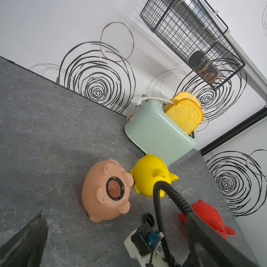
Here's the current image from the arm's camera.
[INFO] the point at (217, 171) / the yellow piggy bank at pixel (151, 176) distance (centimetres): 67.9
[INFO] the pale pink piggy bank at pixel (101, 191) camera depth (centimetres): 27.2
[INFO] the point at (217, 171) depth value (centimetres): 92.9
